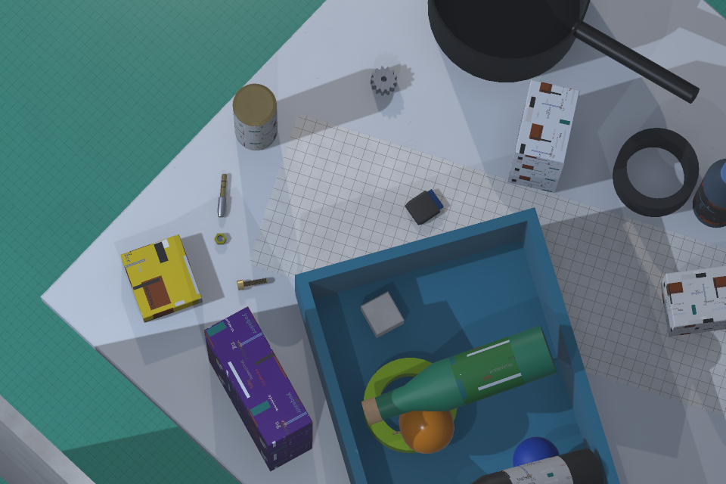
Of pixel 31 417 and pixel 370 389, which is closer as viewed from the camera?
pixel 370 389

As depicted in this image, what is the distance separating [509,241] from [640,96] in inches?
9.97

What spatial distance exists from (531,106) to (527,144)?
4.8 cm

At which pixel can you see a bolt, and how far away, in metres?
(250, 283), 4.086 metres

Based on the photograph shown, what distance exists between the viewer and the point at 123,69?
16.145 feet

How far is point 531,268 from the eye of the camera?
4.089 metres

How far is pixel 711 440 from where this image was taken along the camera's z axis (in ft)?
13.333

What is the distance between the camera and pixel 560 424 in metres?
4.061

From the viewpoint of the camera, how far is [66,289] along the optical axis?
4089 millimetres

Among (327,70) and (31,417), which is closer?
(327,70)

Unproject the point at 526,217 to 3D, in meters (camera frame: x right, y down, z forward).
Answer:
(0.197, -0.030, 3.994)

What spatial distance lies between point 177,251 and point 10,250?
84.1 centimetres

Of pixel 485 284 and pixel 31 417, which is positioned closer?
pixel 485 284

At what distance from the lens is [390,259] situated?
156.88 inches

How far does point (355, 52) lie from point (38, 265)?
2.899ft

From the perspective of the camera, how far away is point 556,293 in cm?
397.6

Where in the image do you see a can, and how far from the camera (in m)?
(255, 116), 4.000 m

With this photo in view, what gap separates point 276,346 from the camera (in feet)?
13.382

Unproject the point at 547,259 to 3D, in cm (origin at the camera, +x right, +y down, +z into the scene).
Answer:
(22.1, 2.1, 398.4)
